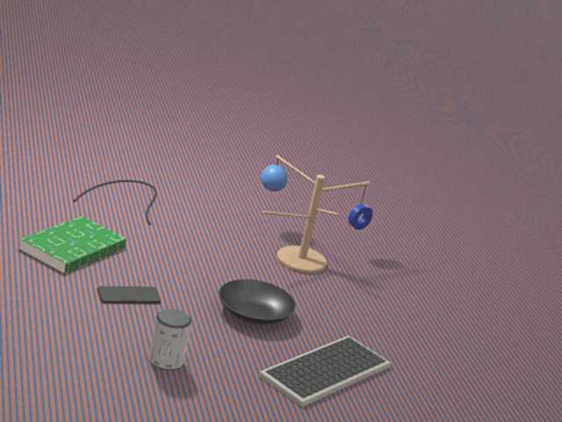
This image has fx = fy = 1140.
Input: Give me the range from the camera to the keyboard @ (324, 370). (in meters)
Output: 2.48 meters
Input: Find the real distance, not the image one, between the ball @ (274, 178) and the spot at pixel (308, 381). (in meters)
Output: 0.73 meters
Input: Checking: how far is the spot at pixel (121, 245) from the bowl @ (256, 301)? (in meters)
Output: 0.38 meters
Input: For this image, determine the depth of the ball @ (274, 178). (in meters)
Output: 2.99 meters
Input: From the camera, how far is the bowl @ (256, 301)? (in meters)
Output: 2.73 meters
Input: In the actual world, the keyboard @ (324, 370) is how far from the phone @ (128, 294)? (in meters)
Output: 0.49 meters
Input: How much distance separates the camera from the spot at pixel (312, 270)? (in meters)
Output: 2.92 meters
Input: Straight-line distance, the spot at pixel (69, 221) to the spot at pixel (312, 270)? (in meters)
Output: 0.63 meters
